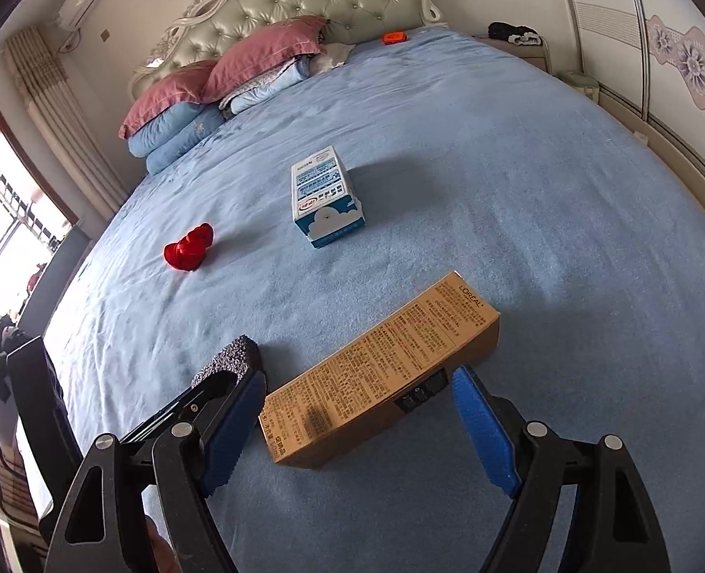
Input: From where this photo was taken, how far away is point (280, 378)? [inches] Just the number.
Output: 7.5
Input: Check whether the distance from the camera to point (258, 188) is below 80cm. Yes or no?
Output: Yes
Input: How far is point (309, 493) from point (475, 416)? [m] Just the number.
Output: 0.105
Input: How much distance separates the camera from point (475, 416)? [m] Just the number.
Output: 0.090
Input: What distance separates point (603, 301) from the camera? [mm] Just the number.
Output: 131
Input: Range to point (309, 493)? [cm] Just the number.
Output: 13.3
